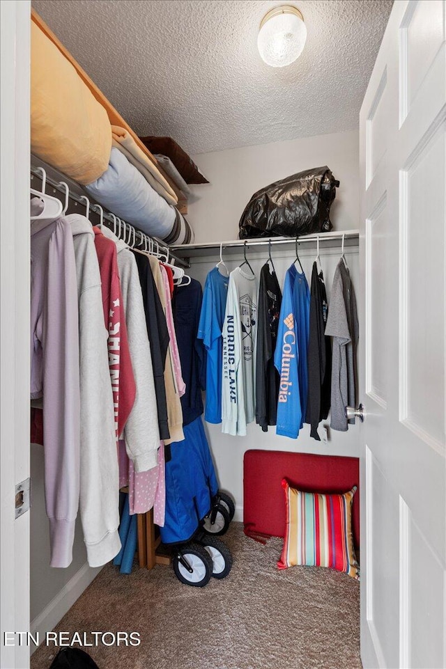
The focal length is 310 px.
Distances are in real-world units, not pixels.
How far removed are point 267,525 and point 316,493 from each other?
1.27 ft

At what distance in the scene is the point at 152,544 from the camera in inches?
64.4

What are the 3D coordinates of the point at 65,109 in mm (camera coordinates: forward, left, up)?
(818, 414, 593)

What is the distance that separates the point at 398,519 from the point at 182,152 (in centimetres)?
182

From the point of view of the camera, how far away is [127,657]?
1186 millimetres

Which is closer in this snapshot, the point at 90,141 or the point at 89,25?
the point at 90,141

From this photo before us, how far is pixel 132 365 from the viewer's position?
40.0 inches

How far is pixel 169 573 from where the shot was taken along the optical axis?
1.58 m

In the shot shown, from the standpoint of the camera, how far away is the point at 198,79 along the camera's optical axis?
1.41 metres

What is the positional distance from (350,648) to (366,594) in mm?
371

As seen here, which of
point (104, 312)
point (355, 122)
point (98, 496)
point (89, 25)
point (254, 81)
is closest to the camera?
point (98, 496)

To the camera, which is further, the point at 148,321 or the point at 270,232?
the point at 270,232

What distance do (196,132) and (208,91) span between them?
348 mm

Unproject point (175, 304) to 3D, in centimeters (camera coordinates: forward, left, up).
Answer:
(167, 25, 16)

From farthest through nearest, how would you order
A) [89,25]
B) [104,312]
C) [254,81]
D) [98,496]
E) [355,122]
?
[355,122] > [254,81] > [89,25] > [104,312] > [98,496]

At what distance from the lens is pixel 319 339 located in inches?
60.7

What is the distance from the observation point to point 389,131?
2.76ft

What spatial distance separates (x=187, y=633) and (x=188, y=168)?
7.37ft

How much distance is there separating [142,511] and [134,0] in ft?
5.76

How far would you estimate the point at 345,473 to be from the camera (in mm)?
1804

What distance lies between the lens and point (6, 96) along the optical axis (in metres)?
0.48

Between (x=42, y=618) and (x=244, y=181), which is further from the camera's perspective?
(x=244, y=181)

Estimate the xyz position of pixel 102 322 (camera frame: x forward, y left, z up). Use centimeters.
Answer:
(87, 34, 3)
